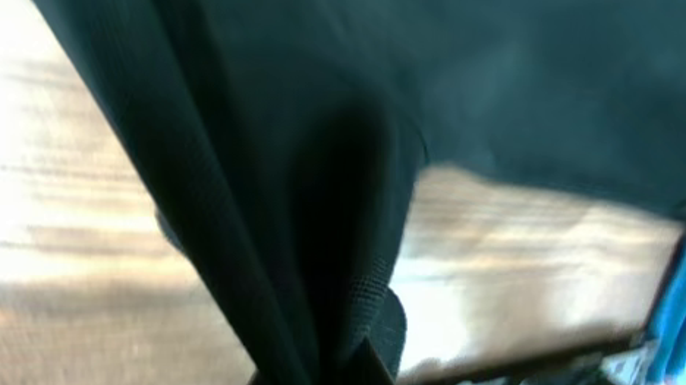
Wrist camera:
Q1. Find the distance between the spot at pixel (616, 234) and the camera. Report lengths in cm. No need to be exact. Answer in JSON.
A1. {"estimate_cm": 43}

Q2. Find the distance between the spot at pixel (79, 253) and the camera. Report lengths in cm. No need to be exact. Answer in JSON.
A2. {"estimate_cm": 21}

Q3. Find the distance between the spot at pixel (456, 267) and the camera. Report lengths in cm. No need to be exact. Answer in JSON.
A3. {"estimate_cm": 34}

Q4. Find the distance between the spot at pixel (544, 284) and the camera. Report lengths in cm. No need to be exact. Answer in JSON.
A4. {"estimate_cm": 41}

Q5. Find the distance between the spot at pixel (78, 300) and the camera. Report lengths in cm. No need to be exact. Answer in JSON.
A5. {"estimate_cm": 22}

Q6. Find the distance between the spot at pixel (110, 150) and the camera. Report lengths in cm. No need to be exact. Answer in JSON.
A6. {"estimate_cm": 19}

